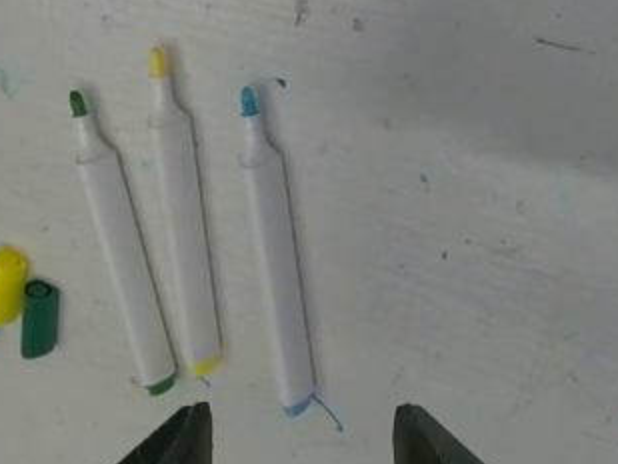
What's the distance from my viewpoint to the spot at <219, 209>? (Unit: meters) 0.241 meters
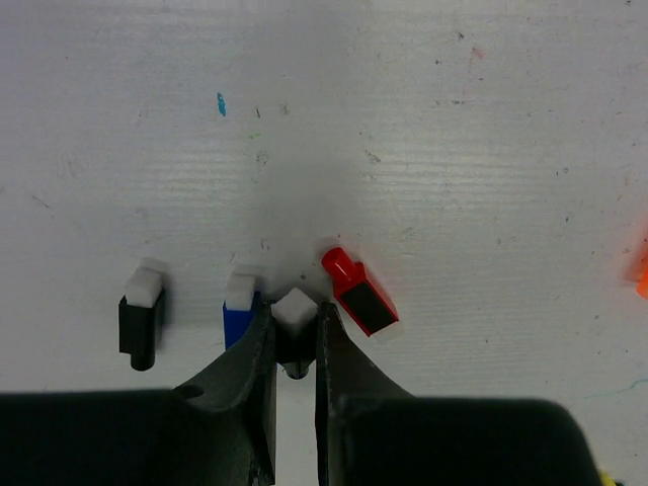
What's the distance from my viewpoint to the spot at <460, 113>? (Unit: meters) 0.117 meters
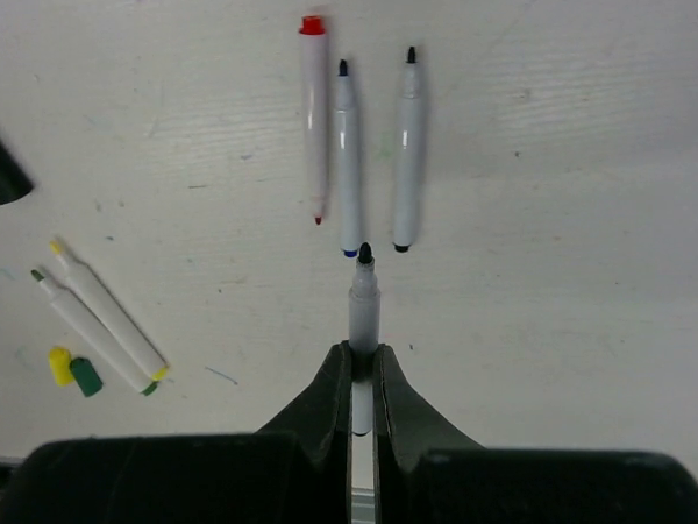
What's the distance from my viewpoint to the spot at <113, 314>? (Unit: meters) 0.286 meters
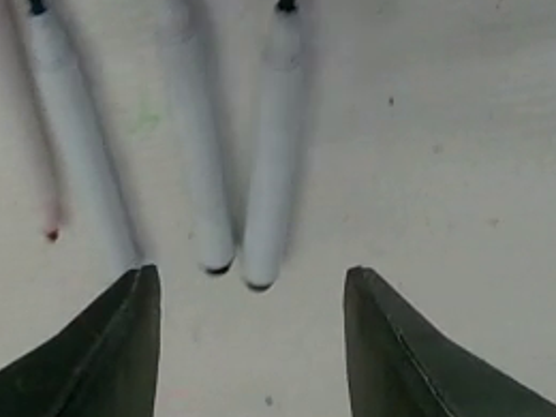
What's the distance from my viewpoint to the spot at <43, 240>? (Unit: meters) 0.220 meters
